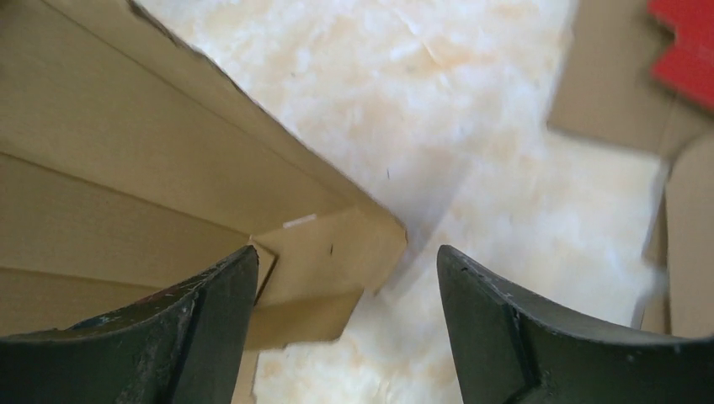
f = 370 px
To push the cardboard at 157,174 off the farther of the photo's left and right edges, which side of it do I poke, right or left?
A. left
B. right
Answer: A
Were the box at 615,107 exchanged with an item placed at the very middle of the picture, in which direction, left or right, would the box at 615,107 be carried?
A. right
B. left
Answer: B
